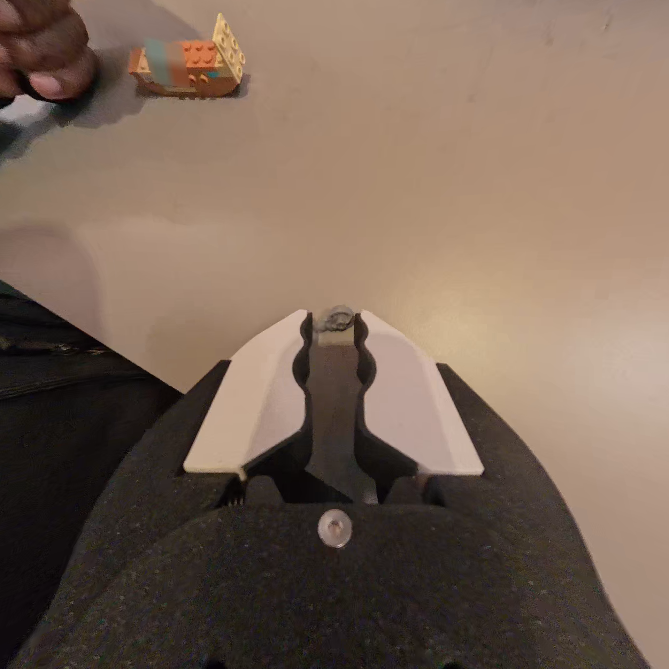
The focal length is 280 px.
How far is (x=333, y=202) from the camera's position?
0.524 ft

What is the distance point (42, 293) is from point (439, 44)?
0.30 meters

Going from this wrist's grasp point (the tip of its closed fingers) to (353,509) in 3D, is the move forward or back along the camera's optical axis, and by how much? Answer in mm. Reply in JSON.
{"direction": "back", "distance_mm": 92}

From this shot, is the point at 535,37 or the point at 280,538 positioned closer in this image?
the point at 280,538

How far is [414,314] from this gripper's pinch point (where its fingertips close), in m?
0.04

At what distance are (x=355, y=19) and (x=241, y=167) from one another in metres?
0.11

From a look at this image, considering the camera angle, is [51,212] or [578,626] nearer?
[578,626]

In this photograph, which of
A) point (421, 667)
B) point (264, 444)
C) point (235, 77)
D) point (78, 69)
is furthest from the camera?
point (78, 69)

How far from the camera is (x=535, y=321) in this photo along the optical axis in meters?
0.13

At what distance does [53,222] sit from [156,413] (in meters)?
0.16

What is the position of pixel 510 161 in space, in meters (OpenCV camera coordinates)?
(0.088, -0.087, 0.141)

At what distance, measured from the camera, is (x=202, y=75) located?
166 mm

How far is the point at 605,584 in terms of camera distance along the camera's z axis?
0.398 ft

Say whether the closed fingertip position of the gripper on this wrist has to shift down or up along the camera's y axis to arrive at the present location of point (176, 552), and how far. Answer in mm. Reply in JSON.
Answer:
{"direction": "down", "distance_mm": 45}

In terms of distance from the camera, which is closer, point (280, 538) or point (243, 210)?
point (280, 538)

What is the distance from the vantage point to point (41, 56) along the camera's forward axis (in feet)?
0.55

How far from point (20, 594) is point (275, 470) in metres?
0.13

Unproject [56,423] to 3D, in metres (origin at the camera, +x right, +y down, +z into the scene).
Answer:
(-0.145, 0.047, 0.147)

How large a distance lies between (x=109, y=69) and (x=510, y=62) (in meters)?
0.26

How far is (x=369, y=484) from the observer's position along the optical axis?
14.5 centimetres

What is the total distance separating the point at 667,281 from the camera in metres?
0.12

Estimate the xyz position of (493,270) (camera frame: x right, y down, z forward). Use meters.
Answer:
(0.079, -0.032, 0.139)

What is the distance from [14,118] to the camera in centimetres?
21.8

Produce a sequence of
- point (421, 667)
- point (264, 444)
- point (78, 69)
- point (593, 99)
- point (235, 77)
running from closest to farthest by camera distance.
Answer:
point (421, 667) < point (264, 444) < point (593, 99) < point (235, 77) < point (78, 69)

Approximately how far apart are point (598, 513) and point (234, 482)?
0.16 meters

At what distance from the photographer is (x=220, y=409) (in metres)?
0.08

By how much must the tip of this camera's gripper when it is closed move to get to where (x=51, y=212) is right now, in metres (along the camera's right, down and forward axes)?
(-0.205, -0.079, 0.060)
